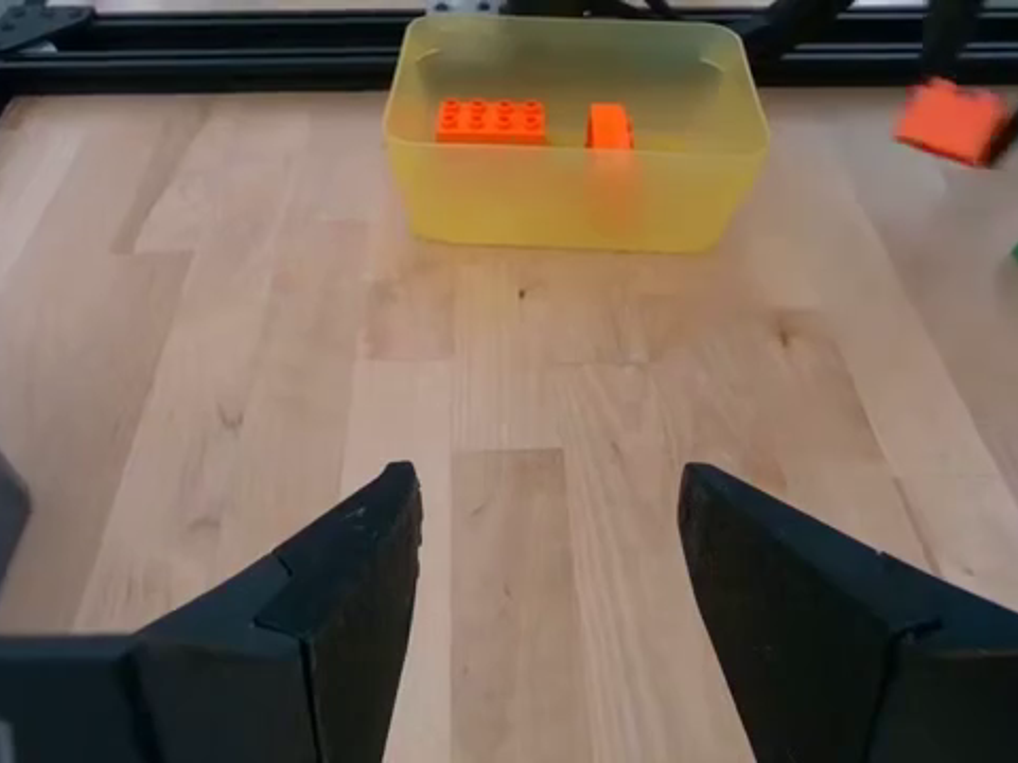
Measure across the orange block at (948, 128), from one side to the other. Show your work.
Actual size ≈ 2.6 cm
Edges: (940, 155), (962, 89)
Apparent size = √((962 − 940)² + (155 − 89)²) = 70 px
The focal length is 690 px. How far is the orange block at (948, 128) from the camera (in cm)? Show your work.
Distance = focal length × actual size ÷ apparent size = 690 × 2.6 ÷ 70 = 25.6 cm
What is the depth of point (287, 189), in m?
0.398
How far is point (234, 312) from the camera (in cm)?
34.1
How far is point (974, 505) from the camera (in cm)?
28.0
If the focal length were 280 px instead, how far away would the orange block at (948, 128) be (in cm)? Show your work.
Distance = focal length × actual size ÷ apparent size = 280 × 2.6 ÷ 70 = 10.4 cm
